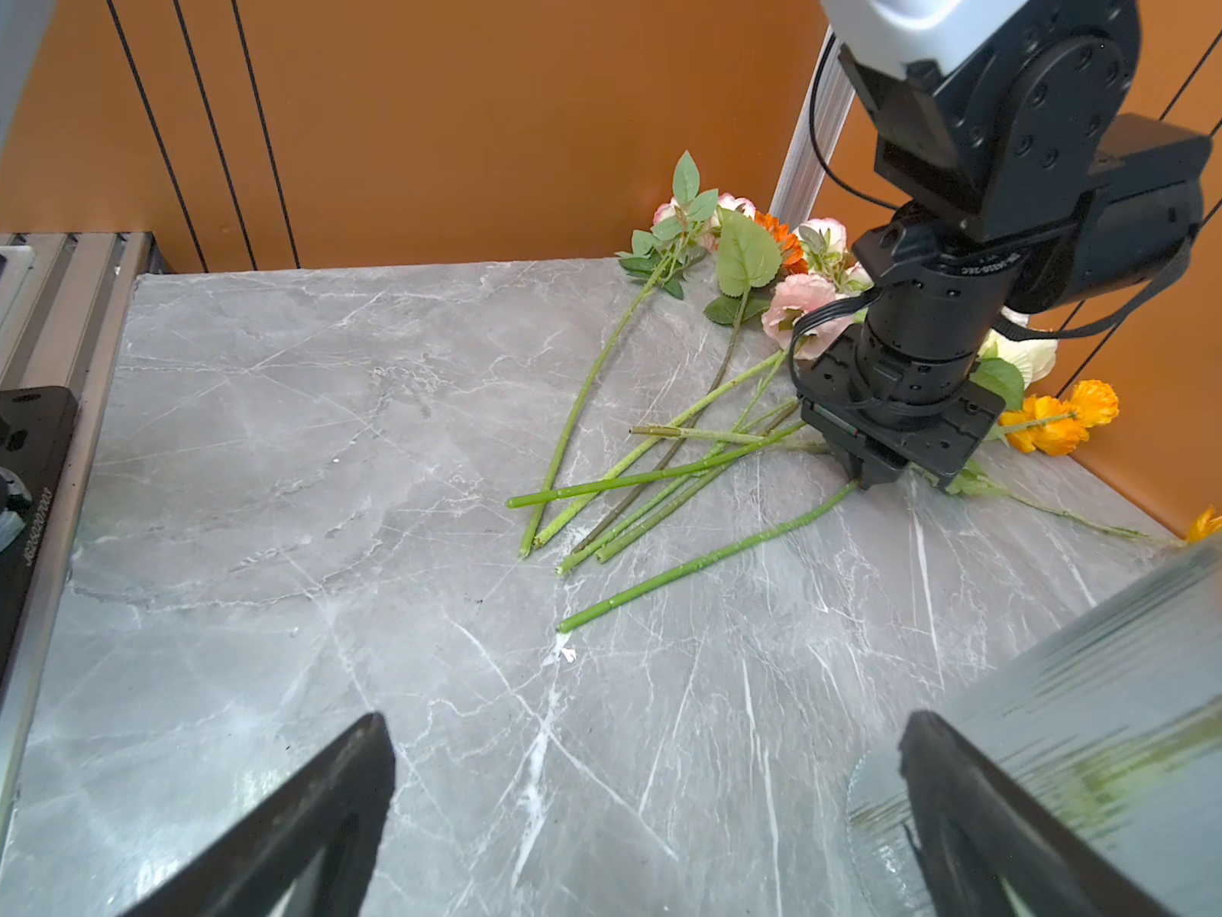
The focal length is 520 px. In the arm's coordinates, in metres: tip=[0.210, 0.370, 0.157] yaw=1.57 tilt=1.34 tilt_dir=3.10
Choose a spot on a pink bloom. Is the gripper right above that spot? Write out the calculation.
Pink bloom: at (804, 291)
Where the gripper would land: (565, 914)
Offset right in the image ≈ 0.153 m
Offset up in the image ≈ 0.372 m
Image right, in the arm's axes = (cos(yaw), sin(yaw)) = (cos(1.57), sin(1.57)) = (0.001, 1.000)
Image up, in the arm's axes = (-sin(yaw), cos(yaw)) = (-1.000, 0.001)
Move = offset right × image right + offset up × image up = 0.153 × (0.001, 1.000) + 0.372 × (-1.000, 0.001) = (-0.372, 0.153) m
New position = tip + move = (0.210, 0.370) + (-0.372, 0.153) = (-0.162, 0.523) m
Distance to move = √((-0.372)² + 0.153²) = 0.402 m
Lined up (within 0.02 m)? 0.402 ≥ 0.02, so no
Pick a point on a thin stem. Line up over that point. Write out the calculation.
Thin stem: at (718, 555)
Where the gripper would land: (565, 914)
Offset right in the image ≈ 0.073 m
Offset up in the image ≈ 0.156 m
Image right, in the arm's axes = (cos(yaw), sin(yaw)) = (cos(1.57), sin(1.57)) = (0.001, 1.000)
Image up, in the arm's axes = (-sin(yaw), cos(yaw)) = (-1.000, 0.001)
Move = offset right × image right + offset up × image up = 0.073 × (0.001, 1.000) + 0.156 × (-1.000, 0.001) = (-0.156, 0.073) m
New position = tip + move = (0.210, 0.370) + (-0.156, 0.073) = (0.054, 0.443) m
Distance to move = √((-0.156)² + 0.073²) = 0.172 m
Lined up to begin with (within 0.02 m)? 0.172 ≥ 0.02, so no
